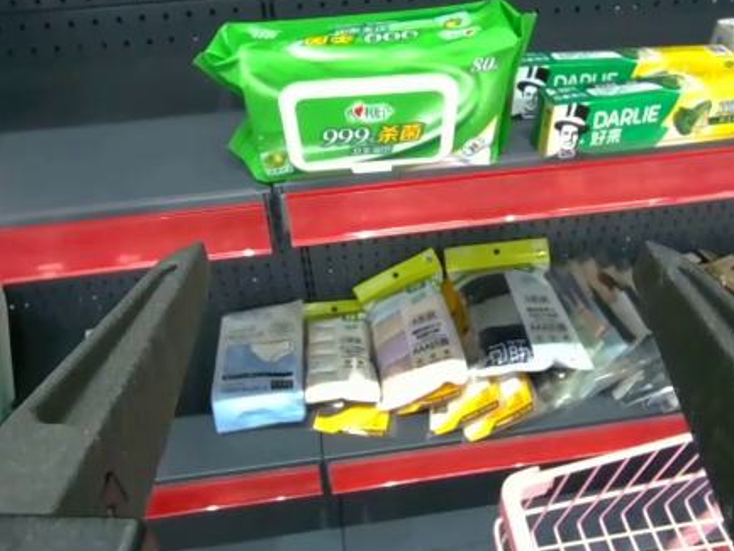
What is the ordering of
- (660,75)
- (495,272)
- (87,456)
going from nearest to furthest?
(87,456), (660,75), (495,272)

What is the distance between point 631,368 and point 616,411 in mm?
62

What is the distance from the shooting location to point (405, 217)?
1.386 feet

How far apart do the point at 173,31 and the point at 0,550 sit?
64.1 cm

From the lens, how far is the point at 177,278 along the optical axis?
0.116 m

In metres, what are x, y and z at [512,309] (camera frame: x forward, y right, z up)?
(0.756, 0.199, -0.047)

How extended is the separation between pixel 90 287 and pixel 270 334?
279 mm

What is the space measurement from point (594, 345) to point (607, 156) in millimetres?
394

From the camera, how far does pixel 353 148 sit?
0.390 m

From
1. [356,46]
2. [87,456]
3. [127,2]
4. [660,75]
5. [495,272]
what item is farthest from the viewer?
[495,272]

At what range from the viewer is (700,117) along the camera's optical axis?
43.0 cm

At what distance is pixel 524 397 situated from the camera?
69.9cm

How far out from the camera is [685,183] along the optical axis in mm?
444

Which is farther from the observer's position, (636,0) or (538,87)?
(636,0)

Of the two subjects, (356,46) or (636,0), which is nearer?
(356,46)

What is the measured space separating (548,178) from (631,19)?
341 millimetres

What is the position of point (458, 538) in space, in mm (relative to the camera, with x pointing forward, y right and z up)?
(977, 162, -462)

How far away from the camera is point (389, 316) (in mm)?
792

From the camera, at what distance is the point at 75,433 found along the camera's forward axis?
0.260ft

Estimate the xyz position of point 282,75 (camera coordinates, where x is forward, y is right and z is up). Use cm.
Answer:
(35.0, -5.2, 12.4)

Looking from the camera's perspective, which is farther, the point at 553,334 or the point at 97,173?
the point at 553,334

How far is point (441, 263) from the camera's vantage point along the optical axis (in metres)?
0.842

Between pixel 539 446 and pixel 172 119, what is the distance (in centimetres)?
58.5
